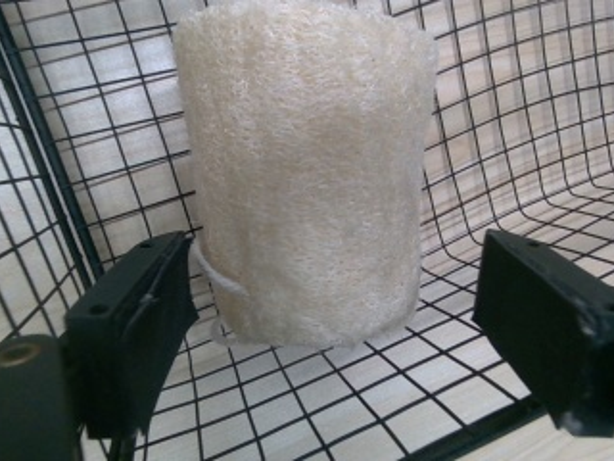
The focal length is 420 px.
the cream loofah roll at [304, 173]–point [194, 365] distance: 9.7 cm
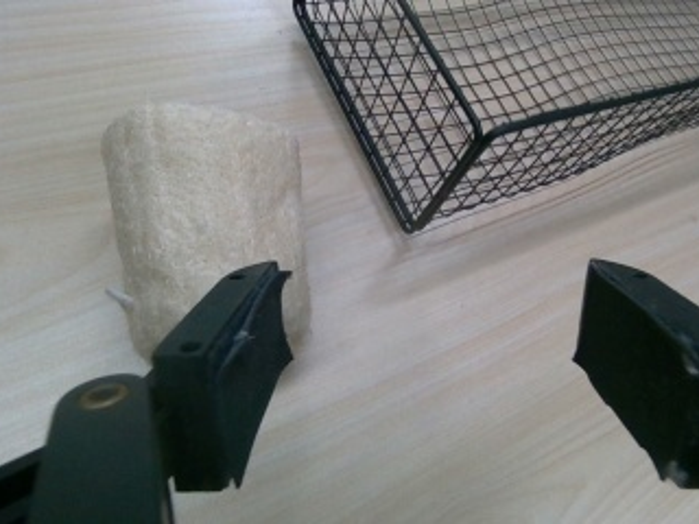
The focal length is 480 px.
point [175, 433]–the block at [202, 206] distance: 8.6 cm
